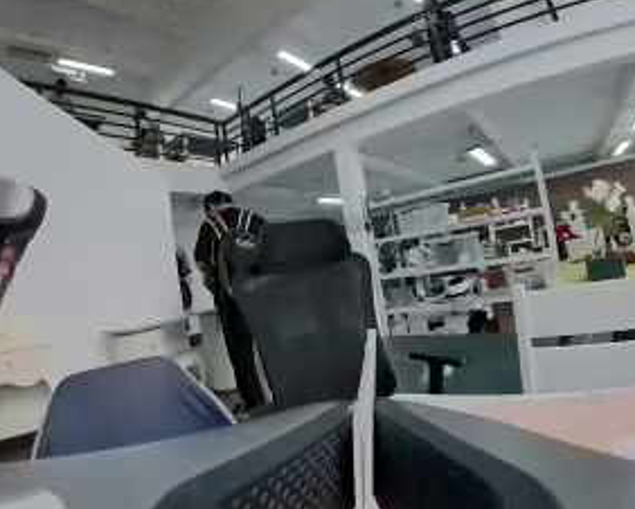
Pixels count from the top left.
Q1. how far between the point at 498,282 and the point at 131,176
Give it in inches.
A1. 150.6 in

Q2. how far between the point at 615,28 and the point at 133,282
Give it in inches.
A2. 183.4 in

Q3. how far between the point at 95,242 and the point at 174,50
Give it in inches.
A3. 234.1 in

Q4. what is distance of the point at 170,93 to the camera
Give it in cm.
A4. 683.0 cm

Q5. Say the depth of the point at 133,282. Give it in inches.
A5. 106.1 in

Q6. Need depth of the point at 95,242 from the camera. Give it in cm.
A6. 244.5 cm

